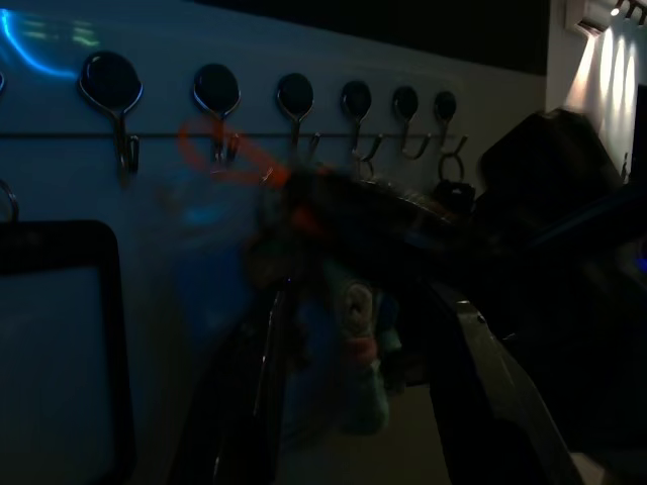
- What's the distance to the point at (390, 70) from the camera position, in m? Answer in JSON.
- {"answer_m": 0.256}
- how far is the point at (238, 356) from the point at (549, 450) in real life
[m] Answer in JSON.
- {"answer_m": 0.055}
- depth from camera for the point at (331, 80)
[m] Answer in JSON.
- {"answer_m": 0.226}
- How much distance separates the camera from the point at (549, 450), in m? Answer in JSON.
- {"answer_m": 0.062}
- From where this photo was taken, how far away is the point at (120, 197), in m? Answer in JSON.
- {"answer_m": 0.162}
